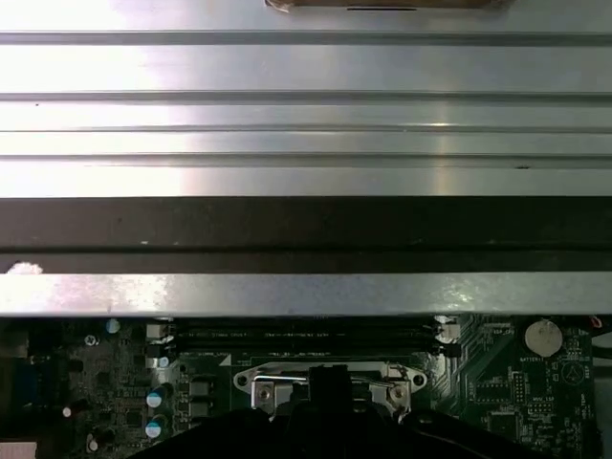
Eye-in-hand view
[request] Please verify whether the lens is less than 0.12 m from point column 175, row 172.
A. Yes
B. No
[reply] B.
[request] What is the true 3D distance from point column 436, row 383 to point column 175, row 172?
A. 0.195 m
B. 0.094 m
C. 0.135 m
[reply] A.
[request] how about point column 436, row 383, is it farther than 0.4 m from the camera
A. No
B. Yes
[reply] A.
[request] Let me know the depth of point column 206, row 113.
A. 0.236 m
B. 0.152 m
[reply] A.
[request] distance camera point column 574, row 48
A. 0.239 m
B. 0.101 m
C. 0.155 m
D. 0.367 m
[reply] A.
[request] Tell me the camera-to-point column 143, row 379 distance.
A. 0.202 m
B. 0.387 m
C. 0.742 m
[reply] A.
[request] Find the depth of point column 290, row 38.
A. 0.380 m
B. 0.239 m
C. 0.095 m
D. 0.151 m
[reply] B.
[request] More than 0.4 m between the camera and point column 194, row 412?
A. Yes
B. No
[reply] B.
